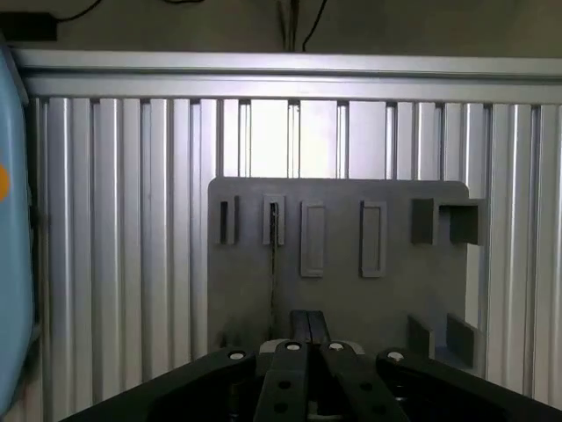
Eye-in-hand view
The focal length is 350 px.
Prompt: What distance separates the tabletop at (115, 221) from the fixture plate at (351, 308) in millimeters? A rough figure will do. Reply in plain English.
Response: The distance is about 202 mm.

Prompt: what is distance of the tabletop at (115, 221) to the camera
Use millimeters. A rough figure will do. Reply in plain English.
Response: Depth: 277 mm.

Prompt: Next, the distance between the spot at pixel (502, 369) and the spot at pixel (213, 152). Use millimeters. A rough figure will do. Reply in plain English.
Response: 300 mm or so.

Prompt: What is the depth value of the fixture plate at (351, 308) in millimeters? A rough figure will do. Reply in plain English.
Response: The fixture plate at (351, 308) sits about 274 mm away.

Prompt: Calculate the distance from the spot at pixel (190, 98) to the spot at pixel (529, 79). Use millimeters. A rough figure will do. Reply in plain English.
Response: Roughly 281 mm in a straight line.

